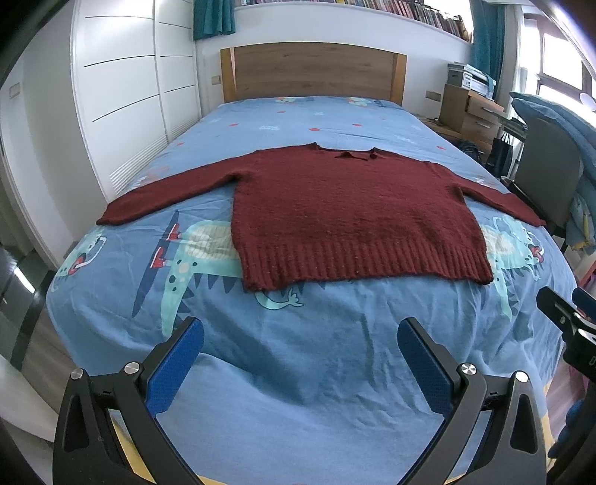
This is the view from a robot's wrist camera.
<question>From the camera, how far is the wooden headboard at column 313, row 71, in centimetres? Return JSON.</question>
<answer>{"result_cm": 139.8}</answer>
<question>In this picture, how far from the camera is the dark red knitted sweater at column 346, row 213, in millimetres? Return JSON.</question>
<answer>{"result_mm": 372}</answer>
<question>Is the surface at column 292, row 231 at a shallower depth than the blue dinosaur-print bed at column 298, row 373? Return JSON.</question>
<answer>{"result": false}</answer>
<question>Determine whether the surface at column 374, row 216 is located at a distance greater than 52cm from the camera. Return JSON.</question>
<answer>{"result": false}</answer>
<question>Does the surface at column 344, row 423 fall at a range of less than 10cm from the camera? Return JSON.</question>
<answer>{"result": false}</answer>
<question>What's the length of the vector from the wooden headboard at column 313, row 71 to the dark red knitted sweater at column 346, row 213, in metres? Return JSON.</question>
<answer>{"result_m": 1.667}</answer>
